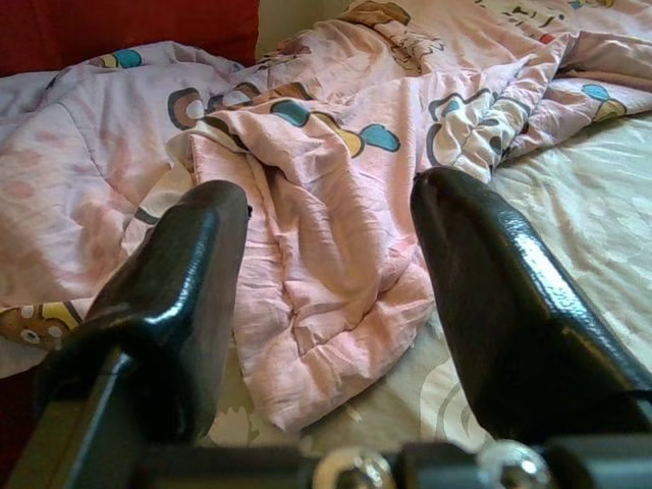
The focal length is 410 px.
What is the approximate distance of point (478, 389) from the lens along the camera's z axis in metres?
0.072

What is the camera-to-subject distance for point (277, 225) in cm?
34.7

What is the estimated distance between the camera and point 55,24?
1.565ft

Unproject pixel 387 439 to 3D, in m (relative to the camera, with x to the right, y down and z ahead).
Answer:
(0.045, 0.135, 0.278)

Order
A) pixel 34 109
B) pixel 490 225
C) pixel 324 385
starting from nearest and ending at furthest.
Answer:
pixel 490 225 → pixel 324 385 → pixel 34 109

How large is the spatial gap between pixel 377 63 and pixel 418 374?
1.700 ft

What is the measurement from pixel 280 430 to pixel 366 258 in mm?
142

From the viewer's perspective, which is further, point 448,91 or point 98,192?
point 448,91

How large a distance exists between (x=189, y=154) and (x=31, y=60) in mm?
270

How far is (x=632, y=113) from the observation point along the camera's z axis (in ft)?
1.902

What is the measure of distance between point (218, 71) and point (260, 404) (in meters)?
0.559

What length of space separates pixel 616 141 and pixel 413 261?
409mm

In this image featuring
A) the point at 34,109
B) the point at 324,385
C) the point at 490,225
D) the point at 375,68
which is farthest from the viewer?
the point at 375,68

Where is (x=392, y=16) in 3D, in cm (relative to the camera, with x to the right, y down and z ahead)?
(14.2, -45.2, 81.8)

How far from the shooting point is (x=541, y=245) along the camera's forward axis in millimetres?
64

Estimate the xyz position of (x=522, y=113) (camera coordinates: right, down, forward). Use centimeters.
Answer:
(24.4, -15.6, 49.5)

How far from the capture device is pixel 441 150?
17.79 inches

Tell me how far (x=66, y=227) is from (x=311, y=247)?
20.0cm

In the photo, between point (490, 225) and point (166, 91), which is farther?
point (166, 91)

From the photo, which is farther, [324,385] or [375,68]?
[375,68]

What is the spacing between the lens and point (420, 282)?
0.323 metres

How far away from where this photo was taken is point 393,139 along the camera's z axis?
0.449 meters

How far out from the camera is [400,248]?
344 millimetres
